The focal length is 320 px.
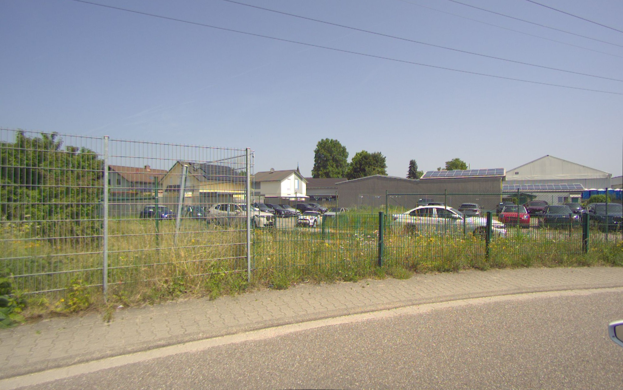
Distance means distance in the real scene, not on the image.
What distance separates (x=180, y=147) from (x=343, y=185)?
4773cm

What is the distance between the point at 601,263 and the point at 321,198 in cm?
5230

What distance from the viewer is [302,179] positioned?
68.0m

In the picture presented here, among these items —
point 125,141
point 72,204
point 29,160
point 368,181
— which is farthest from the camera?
point 368,181

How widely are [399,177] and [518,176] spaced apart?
4147 cm

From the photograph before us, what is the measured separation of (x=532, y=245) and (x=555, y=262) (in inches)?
58.2

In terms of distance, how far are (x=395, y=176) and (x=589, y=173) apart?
158 ft

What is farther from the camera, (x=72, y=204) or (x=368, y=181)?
(x=368, y=181)

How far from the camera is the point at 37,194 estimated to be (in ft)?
29.0

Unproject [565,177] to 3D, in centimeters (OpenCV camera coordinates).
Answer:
(5337, -407, 6767)

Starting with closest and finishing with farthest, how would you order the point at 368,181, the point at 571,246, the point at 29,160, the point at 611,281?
the point at 611,281 → the point at 571,246 → the point at 29,160 → the point at 368,181

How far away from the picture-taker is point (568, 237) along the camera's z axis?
309 inches

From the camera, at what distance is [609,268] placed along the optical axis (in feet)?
21.1

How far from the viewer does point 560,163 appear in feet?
224

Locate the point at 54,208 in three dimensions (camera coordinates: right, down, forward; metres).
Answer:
(-6.93, 0.29, 8.52)

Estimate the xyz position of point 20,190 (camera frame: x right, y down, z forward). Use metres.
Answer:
(-8.60, -0.20, 9.36)

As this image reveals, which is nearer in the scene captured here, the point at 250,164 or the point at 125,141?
the point at 125,141

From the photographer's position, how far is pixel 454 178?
43308mm

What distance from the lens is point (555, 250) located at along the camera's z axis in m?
7.14

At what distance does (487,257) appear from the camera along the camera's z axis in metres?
6.61

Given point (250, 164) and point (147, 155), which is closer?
point (147, 155)

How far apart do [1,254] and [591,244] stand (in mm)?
10820

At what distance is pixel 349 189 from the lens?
51.3 meters
